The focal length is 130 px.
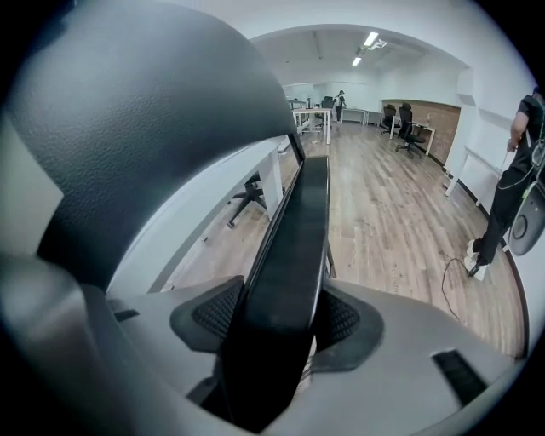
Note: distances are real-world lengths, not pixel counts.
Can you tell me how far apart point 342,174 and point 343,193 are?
0.48 meters

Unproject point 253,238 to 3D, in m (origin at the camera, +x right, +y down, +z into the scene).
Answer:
(-0.179, 0.204, 1.092)

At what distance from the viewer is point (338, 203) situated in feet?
3.94

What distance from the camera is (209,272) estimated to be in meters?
0.91

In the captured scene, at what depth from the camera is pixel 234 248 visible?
1.04 metres

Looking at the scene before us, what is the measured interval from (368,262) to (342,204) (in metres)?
0.61

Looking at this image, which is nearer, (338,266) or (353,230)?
(338,266)

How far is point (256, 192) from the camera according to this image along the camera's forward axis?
4.111 feet

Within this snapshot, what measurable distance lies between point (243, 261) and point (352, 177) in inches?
64.35

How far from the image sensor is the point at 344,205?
1.16 meters

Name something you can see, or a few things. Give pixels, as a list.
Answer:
- seat panel (301,248)

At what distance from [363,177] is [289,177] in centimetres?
99.5

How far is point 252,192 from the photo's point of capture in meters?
1.25

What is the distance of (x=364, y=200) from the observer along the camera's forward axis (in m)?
1.17

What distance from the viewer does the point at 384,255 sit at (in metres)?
0.74

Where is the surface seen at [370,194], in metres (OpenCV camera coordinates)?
(1.065, -0.228, 1.220)
